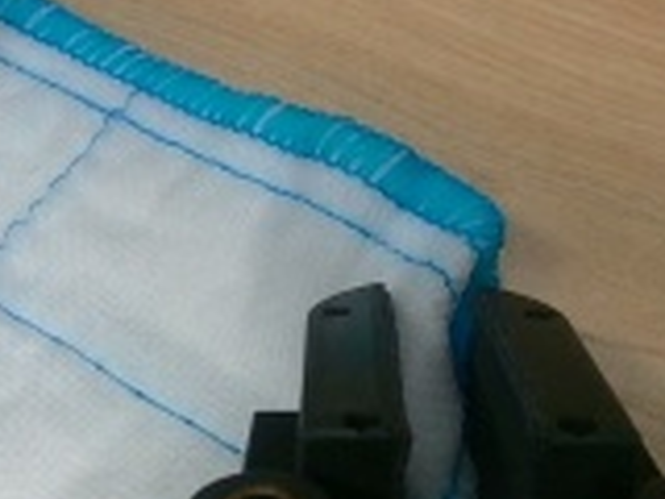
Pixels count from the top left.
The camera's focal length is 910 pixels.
> how far apart the surface at (x=401, y=496) and the surface at (x=234, y=334)
I need it in centimetres.
Around 3.4 cm.
> how far apart the surface at (x=72, y=147) and the surface at (x=301, y=72)
I need it in centimetres.
Around 3.8 cm.
> how far apart the surface at (x=197, y=47) and the surface at (x=559, y=363)
I need it in centimetres.
Around 8.8 cm.
> how much further back is the surface at (x=197, y=47) compared to the surface at (x=234, y=334)
I need it in centimetres.
Around 4.6 cm.
